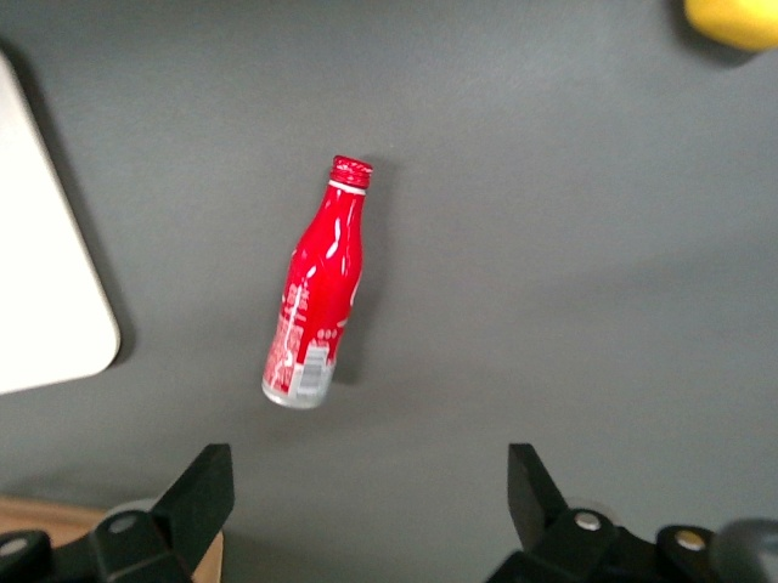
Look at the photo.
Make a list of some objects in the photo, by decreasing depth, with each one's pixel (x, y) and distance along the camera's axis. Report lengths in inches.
1. white rectangular board: [57, 321]; 14.9 in
2. red bottle: [325, 271]; 12.9 in

